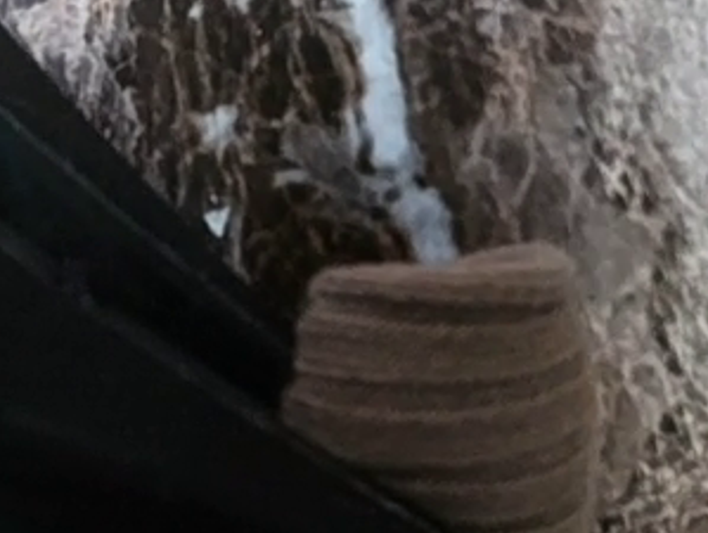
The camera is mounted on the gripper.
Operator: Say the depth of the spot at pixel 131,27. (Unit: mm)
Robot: 98mm
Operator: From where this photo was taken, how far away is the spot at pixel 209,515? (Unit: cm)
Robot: 4.6cm
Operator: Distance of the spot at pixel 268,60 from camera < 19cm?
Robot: Yep
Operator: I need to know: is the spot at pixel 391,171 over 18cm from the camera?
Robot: Nope
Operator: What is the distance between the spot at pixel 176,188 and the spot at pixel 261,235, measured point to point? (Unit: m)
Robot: 0.013m
